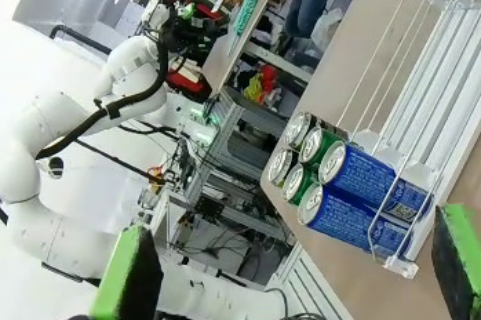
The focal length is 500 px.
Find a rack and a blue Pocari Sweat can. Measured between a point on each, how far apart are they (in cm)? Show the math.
Rack: pixel (451, 40), depth ≈ 71.7 cm
Blue Pocari Sweat can: pixel (330, 214), depth ≈ 53.6 cm
Difference in the image plane ≈ 27.8 cm
Depth difference = 71.7 - 53.6 = 18.1 cm
Total distance = √(difference in the image plane² + depth difference²) = √(27.8² + 18.1²) = 33.2 cm
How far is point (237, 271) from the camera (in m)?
3.270
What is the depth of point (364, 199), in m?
0.552
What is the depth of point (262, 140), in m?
3.068
